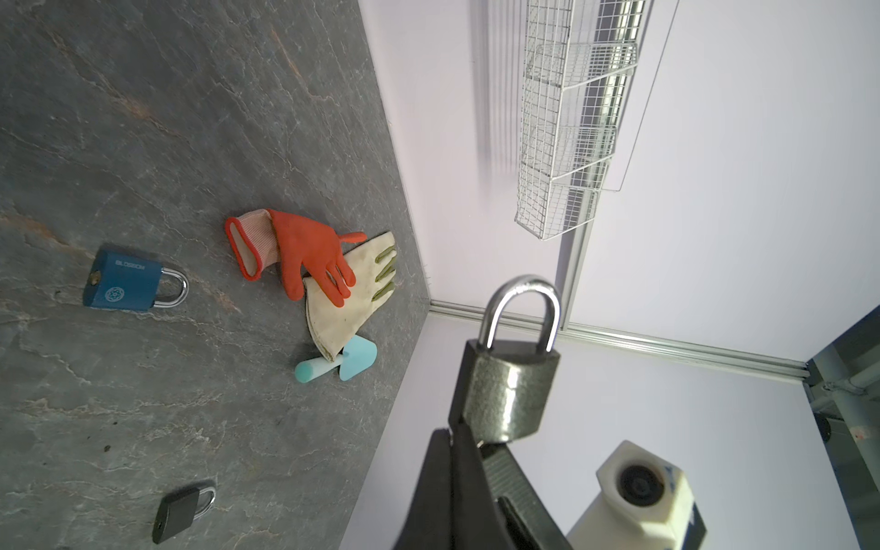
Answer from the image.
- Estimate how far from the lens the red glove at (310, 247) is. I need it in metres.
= 0.381
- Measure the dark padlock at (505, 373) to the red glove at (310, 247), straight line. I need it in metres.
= 0.344
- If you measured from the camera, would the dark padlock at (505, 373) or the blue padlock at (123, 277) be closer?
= dark padlock
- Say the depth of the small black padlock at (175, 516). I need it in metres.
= 0.282
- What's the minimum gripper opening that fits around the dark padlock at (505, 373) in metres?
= 0.032
